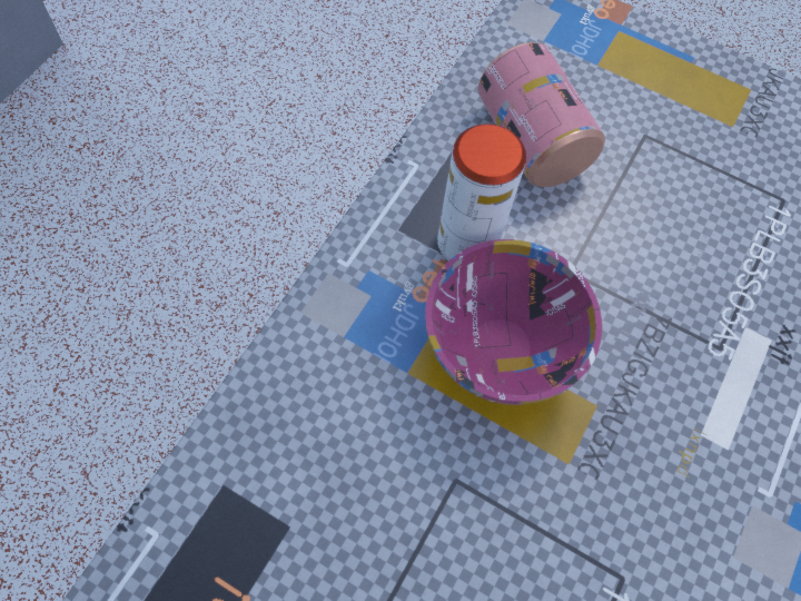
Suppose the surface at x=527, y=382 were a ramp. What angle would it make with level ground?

about 48 degrees

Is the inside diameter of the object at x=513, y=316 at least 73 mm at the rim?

yes

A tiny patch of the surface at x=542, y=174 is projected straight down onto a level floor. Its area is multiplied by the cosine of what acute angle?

about 90 degrees

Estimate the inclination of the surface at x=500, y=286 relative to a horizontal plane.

about 51 degrees

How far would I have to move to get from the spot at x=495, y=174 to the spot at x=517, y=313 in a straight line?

about 138 mm

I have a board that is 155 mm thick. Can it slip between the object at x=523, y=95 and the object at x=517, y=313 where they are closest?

no

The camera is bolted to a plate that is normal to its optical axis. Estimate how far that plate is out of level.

about 26 degrees

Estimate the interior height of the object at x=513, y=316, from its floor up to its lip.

about 60 mm

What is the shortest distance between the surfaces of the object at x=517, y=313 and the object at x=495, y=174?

about 8 mm

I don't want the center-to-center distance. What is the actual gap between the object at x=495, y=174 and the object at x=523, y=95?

about 45 mm

